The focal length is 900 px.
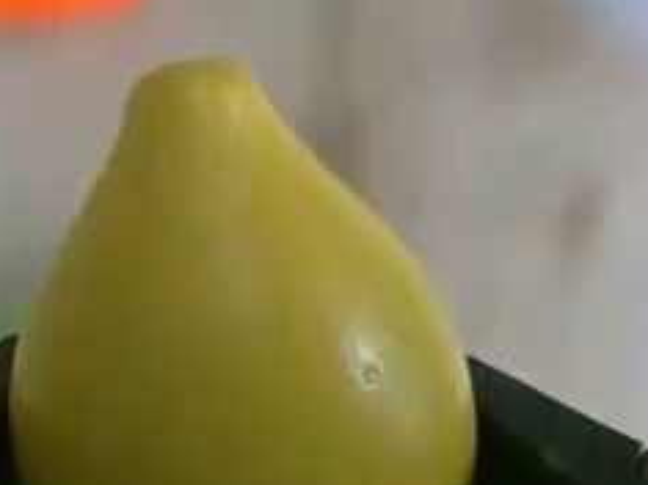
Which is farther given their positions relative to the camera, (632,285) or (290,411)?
(632,285)

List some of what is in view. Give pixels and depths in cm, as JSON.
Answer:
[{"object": "smooth yellow lemon", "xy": [241, 453], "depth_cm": 7.5}]

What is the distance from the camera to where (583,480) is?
0.075 metres

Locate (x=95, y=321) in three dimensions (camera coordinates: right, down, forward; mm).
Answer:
(-20, 7, 78)

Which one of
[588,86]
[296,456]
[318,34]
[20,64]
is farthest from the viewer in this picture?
[588,86]

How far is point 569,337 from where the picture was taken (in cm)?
24.4

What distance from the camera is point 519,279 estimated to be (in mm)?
239

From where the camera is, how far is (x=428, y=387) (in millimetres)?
83

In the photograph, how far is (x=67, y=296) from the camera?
80 millimetres

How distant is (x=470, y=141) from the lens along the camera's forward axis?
0.233 metres

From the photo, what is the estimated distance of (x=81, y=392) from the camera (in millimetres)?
77

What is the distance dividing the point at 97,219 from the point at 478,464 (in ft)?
0.140

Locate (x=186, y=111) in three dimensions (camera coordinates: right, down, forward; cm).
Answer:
(-1.3, -1.2, 8.2)

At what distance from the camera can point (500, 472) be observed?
0.086m

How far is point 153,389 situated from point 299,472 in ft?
0.046

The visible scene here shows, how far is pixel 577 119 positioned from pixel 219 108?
17.5cm

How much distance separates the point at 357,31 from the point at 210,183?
0.494 ft

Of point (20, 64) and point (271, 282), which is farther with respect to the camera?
point (20, 64)
